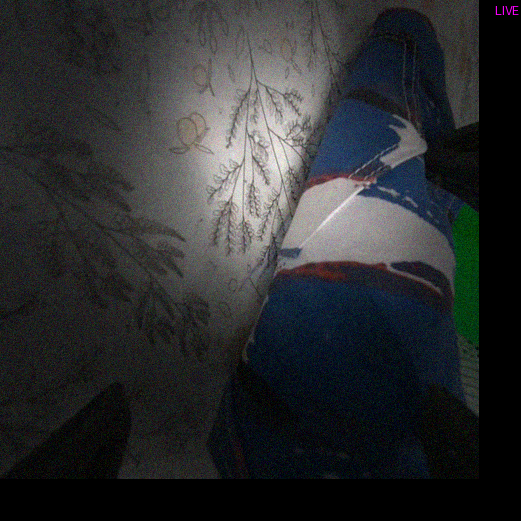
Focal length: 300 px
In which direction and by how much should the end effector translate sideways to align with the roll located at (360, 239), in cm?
3.4 cm right.
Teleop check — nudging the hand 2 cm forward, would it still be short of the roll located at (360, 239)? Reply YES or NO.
YES.
